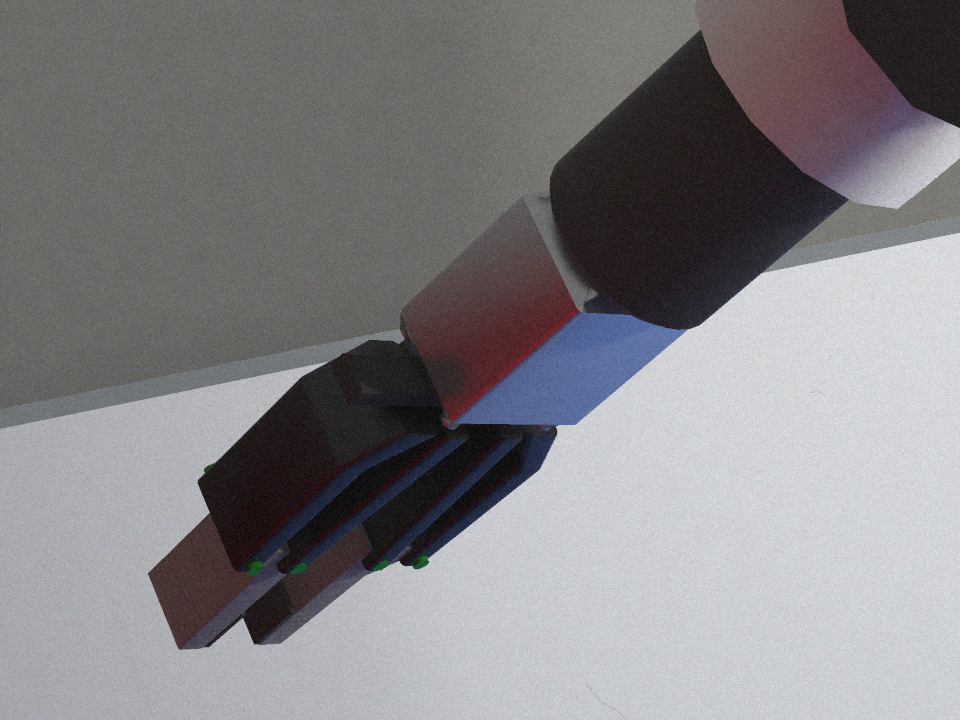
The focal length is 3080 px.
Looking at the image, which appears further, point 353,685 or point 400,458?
point 353,685

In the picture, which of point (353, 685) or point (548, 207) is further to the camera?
point (353, 685)

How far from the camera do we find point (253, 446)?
0.763 metres

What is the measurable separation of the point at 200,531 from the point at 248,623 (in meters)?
0.040

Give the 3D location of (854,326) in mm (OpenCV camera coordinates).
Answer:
(152, -14, 1254)

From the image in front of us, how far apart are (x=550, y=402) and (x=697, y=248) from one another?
0.235ft

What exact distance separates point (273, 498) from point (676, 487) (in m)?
0.493

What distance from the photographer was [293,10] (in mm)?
2917

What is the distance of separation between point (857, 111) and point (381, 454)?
0.155m

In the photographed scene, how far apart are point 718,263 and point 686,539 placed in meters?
0.554

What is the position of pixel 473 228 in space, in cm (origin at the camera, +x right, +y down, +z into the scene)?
(-0.6, -13.0, 304.3)

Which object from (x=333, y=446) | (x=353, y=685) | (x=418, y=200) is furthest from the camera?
(x=418, y=200)

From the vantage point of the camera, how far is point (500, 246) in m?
0.725

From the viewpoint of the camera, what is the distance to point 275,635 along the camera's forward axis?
82.5 cm

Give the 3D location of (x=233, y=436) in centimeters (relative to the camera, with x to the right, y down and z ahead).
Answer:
(-9.1, 2.8, 113.3)

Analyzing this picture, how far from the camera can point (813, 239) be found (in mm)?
3172

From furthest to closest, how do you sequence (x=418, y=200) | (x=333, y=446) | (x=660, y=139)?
(x=418, y=200) > (x=333, y=446) > (x=660, y=139)

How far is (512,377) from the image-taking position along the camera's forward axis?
725 millimetres

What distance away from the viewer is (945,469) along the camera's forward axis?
4.253 feet

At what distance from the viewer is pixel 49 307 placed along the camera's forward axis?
9.591 feet

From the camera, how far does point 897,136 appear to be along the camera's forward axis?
0.659m

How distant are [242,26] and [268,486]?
218.0 centimetres
